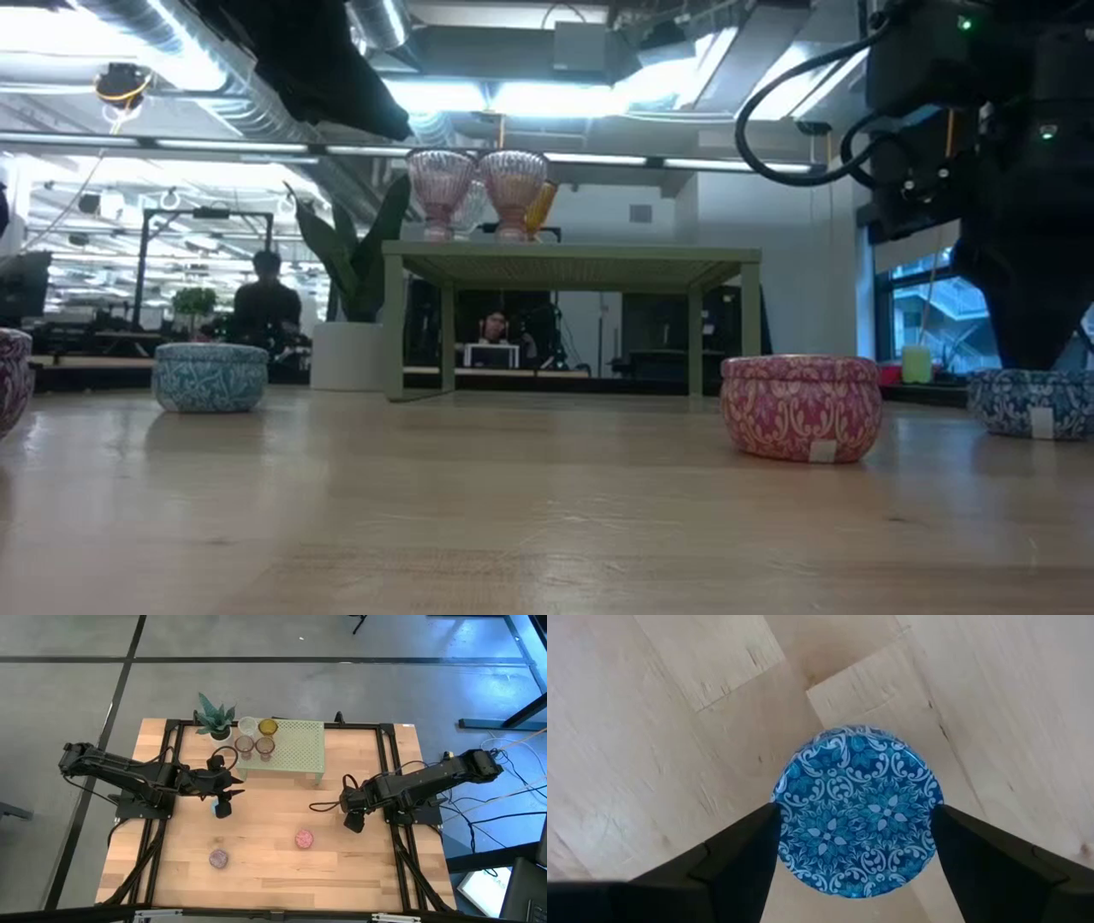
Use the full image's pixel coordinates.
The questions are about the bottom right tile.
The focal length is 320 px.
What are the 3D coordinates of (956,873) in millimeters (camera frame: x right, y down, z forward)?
(39, 30, 90)

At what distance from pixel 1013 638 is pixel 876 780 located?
0.279 ft

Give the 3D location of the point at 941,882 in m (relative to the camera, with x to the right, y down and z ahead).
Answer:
(0.060, 0.056, 0.156)

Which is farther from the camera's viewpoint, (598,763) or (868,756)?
(598,763)

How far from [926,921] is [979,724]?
0.103 metres

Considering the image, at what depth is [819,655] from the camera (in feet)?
0.428

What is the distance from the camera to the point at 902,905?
0.527 feet

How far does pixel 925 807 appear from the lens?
0.343 feet

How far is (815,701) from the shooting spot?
0.445 ft

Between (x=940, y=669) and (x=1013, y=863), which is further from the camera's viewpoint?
(x=940, y=669)

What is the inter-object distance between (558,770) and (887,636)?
0.158 m

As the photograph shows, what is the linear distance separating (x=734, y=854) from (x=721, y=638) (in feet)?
0.316

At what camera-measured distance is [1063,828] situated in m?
0.146

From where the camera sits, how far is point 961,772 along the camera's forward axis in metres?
0.141

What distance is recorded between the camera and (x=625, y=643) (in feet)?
0.435

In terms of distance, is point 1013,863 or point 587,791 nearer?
point 1013,863

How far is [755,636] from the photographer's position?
130mm
